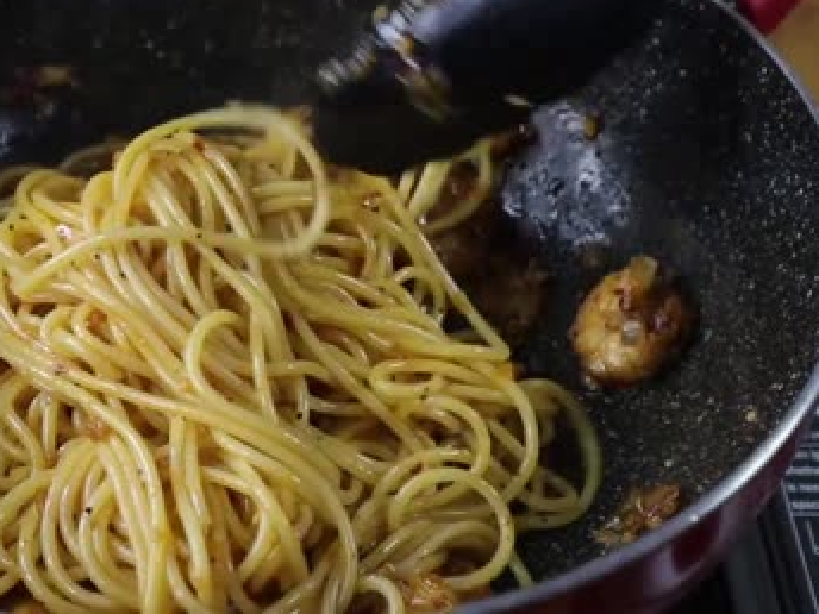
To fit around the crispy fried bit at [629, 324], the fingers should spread 2.5 centimeters.
